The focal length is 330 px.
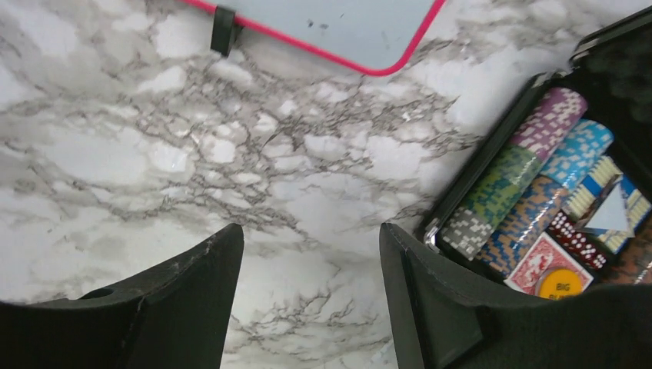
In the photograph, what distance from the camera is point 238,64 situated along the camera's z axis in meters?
0.282

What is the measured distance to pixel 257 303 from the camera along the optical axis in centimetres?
31.1

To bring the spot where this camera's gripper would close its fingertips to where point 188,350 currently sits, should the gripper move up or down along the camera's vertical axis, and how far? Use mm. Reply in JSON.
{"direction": "down", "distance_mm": 24}

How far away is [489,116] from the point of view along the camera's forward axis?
332mm

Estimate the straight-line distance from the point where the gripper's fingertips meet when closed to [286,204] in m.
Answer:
0.159

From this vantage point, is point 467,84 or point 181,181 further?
point 467,84

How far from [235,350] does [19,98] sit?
10.86 inches

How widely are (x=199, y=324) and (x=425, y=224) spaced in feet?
0.827

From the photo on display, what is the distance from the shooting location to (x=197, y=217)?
29.1 cm

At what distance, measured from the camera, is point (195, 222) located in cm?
29.2

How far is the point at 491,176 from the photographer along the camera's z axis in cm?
30.0

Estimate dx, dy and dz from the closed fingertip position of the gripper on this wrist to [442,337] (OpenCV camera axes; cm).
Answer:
(3.2, 1.4, -7.6)

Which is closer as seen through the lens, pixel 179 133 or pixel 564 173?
pixel 179 133

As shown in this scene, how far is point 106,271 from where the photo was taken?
0.283 metres

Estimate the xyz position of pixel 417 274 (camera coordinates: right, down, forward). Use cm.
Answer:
(2.4, 2.3, 9.1)

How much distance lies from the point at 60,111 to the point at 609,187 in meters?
0.504

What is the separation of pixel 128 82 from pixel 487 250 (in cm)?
34.5

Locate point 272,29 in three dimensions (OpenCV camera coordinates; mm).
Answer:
(-42, -118, 246)

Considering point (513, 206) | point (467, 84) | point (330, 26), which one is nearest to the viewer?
point (330, 26)

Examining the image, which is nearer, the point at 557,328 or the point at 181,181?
the point at 557,328

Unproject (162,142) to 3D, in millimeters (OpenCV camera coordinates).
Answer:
(-140, -39, 279)

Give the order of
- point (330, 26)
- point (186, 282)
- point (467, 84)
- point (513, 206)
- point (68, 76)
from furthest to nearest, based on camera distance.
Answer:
point (467, 84), point (513, 206), point (68, 76), point (330, 26), point (186, 282)

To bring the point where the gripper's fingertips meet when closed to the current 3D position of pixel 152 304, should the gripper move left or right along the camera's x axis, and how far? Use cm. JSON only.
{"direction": "left", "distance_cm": 2.9}

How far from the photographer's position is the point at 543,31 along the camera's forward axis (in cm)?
33.2

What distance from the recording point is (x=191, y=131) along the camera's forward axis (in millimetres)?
282

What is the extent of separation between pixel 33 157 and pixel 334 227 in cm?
25.4

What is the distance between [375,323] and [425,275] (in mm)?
276
